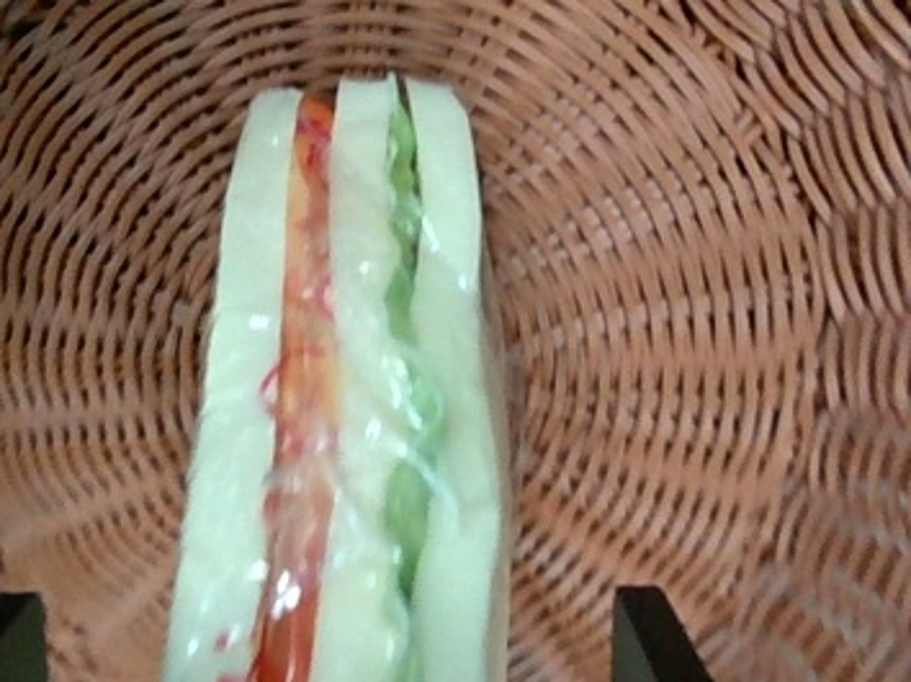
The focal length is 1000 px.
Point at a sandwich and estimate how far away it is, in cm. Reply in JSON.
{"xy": [333, 497], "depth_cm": 14.9}
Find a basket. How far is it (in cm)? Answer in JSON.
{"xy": [783, 214], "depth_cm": 22.6}
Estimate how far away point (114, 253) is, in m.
0.239
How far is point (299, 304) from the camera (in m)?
0.170
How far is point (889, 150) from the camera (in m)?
0.200
